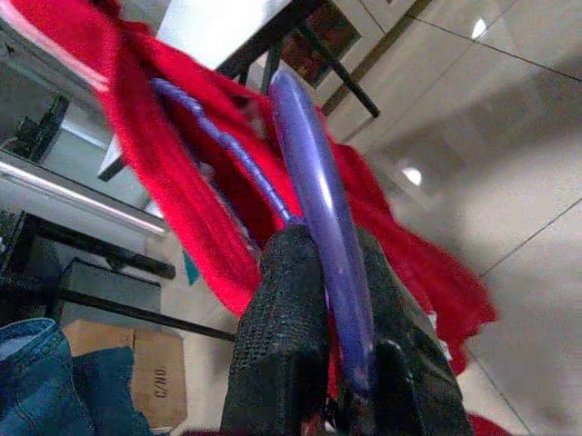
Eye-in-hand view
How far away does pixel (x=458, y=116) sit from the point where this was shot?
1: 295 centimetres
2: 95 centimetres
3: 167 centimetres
2

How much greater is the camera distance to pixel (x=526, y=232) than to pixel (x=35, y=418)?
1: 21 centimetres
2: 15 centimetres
1

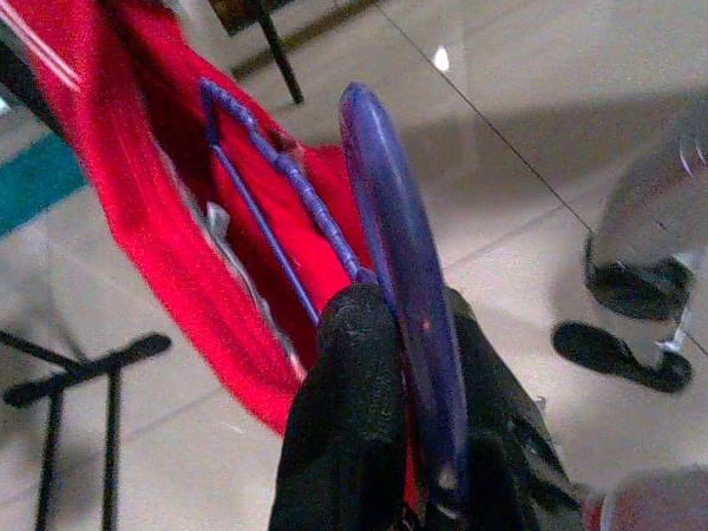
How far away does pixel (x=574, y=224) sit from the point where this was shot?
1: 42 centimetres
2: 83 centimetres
2

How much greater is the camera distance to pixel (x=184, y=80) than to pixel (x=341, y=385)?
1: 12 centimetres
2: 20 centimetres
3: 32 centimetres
1

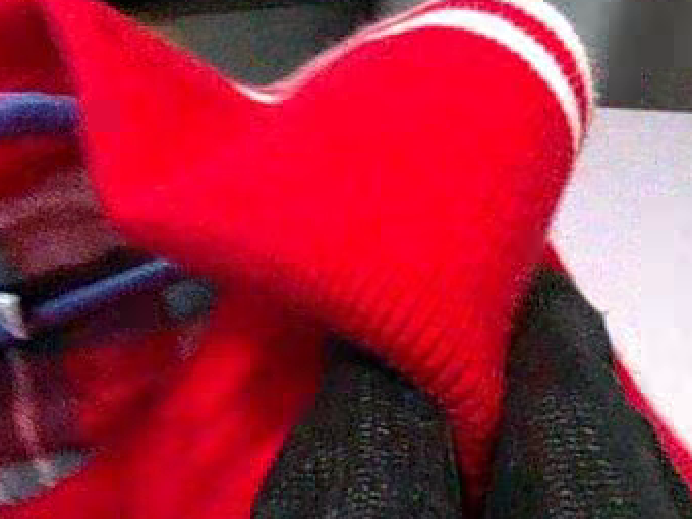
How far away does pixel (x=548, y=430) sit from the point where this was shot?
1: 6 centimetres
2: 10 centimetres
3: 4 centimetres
1

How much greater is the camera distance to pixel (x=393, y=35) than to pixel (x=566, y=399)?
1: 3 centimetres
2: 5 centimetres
1

